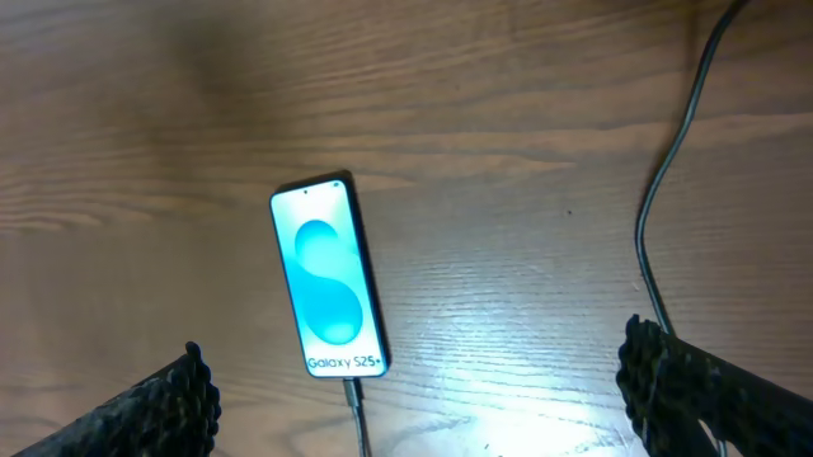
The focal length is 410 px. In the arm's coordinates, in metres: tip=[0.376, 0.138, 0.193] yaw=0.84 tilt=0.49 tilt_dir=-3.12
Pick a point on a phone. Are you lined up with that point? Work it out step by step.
Phone: at (314, 203)
Where the gripper would land: (505, 257)
Gap right in the picture ≈ -0.145 m
Gap up in the picture ≈ 0.035 m
Picture right, in the arm's axes = (cos(yaw), sin(yaw)) = (cos(0.84), sin(0.84)) = (0.667, 0.745)
Picture up, in the arm's axes = (-sin(yaw), cos(yaw)) = (-0.745, 0.667)
Move = gap right × picture right + gap up × picture up = -0.145 × (0.667, 0.745) + 0.035 × (-0.745, 0.667) = (-0.123, -0.085) m
Goal = tip + move = (0.376, 0.138) + (-0.123, -0.085) = (0.253, 0.053) m
Length of the move = √((-0.123)² + (-0.085)²) = 0.150 m
Lined up (within 0.02 m)? 0.150 ≥ 0.02, so no
